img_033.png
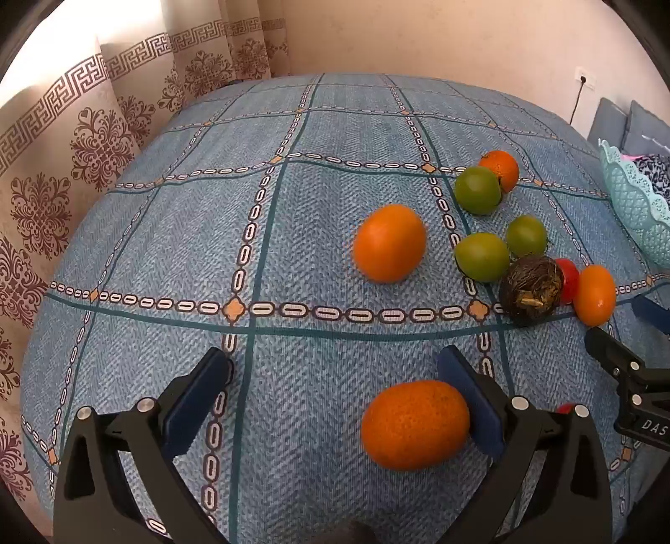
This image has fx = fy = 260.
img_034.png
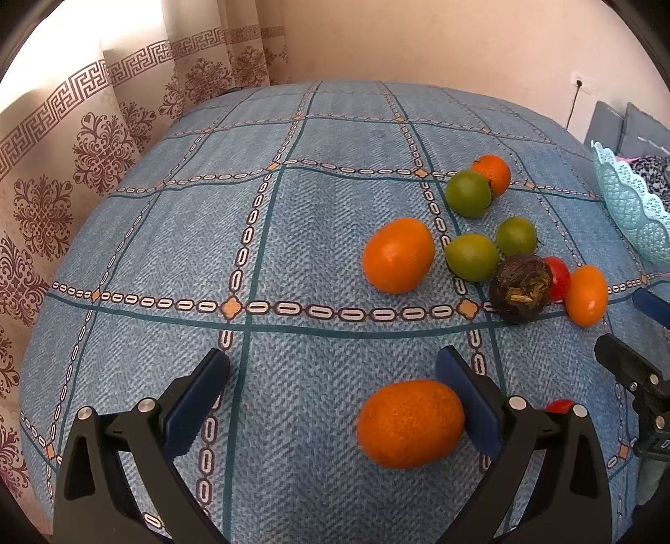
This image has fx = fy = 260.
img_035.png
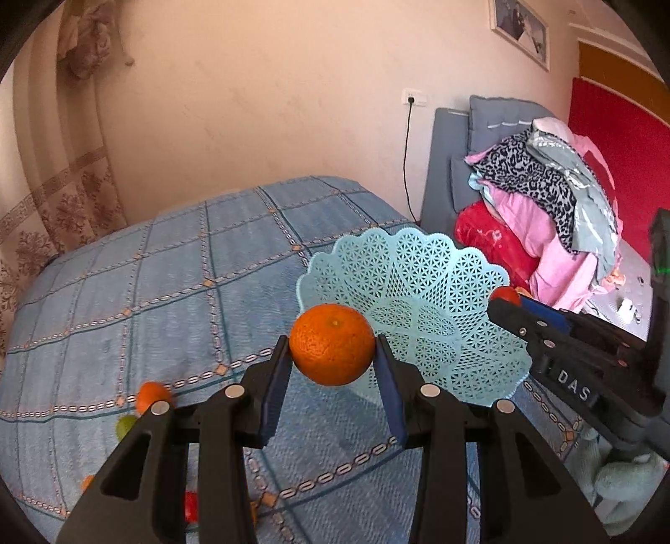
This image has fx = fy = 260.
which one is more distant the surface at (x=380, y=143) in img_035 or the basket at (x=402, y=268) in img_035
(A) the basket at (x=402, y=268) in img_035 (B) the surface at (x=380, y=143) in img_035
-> (B) the surface at (x=380, y=143) in img_035
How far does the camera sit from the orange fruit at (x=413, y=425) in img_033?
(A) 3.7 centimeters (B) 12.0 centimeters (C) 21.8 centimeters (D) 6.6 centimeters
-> (D) 6.6 centimeters
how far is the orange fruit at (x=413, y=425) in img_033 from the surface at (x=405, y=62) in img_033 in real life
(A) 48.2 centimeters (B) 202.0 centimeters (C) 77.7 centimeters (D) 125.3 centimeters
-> (D) 125.3 centimeters
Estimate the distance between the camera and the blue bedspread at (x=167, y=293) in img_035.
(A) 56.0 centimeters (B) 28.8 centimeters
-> (B) 28.8 centimeters
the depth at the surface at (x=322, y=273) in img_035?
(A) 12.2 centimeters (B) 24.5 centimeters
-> (B) 24.5 centimeters
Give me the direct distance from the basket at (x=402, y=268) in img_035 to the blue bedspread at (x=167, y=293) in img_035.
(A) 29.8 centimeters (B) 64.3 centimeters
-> (A) 29.8 centimeters
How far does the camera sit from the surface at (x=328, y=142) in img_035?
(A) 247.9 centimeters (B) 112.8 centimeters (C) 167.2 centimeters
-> (B) 112.8 centimeters
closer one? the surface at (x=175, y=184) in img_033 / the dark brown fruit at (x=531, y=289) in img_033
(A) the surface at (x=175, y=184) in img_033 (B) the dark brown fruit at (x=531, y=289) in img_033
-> (B) the dark brown fruit at (x=531, y=289) in img_033
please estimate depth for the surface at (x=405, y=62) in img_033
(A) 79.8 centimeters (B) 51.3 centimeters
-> (A) 79.8 centimeters
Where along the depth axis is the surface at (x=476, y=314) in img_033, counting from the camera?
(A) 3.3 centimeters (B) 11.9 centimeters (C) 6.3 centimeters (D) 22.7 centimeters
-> (B) 11.9 centimeters
